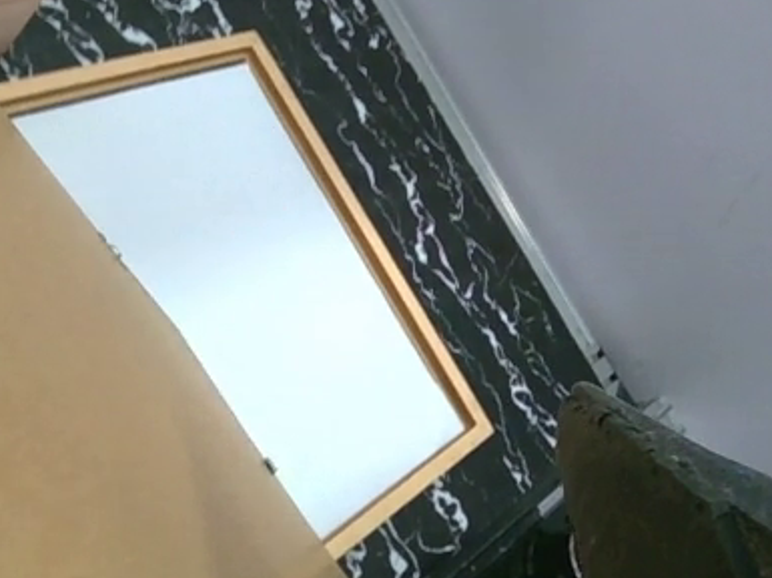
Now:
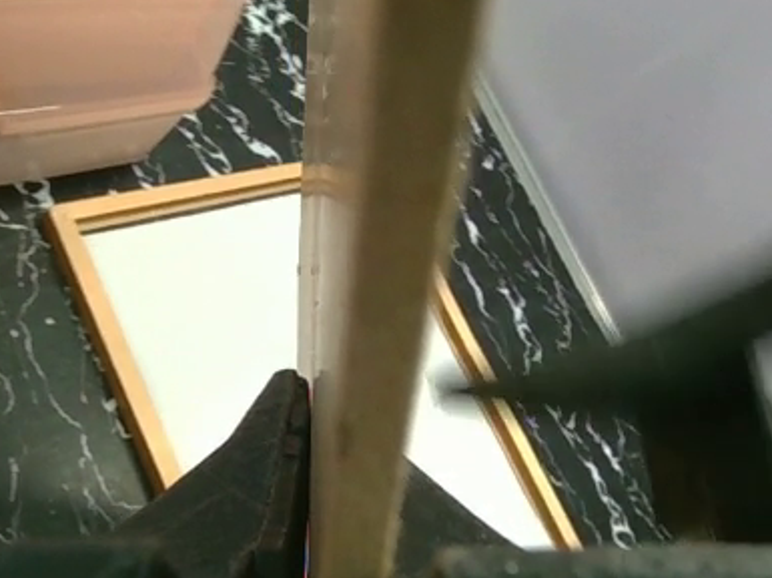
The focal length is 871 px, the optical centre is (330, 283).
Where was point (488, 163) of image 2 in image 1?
[374, 42]
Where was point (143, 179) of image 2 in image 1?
[10, 72]
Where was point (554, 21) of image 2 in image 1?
out of view
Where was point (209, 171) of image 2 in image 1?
[81, 61]
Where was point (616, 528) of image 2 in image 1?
[514, 388]
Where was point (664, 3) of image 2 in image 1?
out of view
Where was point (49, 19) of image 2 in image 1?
out of view
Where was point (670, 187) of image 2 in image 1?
[554, 54]
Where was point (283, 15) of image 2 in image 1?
out of view
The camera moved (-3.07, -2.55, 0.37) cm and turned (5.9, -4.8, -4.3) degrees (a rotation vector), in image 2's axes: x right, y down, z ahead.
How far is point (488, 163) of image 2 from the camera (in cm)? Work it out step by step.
In image 1: (374, 42)
Lens distortion: small
Corrected for the turn = (374, 42) rotated by (-5.9, 4.8, 4.3) degrees = (460, 141)
Parallax in x = 460 - 488 = -28 px
Pixels from centre = 460 - 330 = 130 px
Depth = (focal length * move right - pixels from centre * move ahead) / parallax = (871 * (-3.07) - 130 * 0.37) / (-28) = (-2673.97 - 48.1) / (-28) = -2722.07 / (-28) = 97.2 cm
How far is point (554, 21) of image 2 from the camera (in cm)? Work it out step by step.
In image 1: out of view, so can't triangulate
Depth ≈ 98.5 cm
